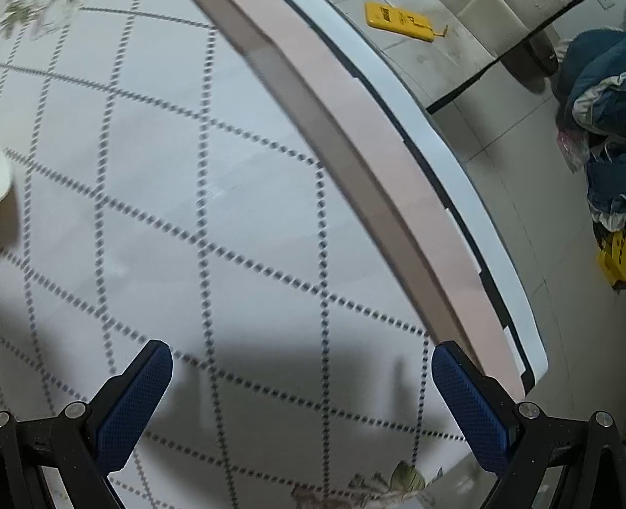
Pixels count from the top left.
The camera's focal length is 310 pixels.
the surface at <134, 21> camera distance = 5.3 inches
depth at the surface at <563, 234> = 41.9 inches
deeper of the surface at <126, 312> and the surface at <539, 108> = The surface at <539, 108>
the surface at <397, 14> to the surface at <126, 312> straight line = 26.9 inches
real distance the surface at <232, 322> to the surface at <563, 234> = 58.5 inches
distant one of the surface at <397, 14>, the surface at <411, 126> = The surface at <397, 14>
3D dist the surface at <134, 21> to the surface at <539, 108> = 62.2 inches
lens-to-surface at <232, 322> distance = 5.9 inches
